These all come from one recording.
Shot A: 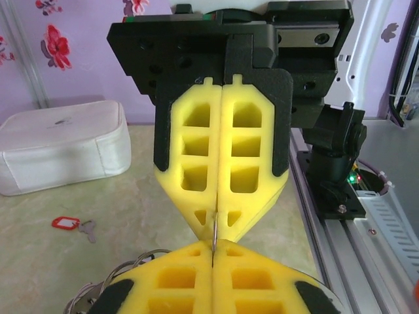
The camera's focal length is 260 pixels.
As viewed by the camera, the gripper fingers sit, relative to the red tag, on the right.
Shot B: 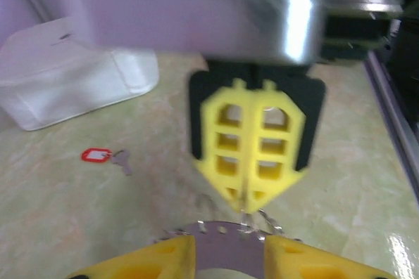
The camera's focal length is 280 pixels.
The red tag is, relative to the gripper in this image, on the left.
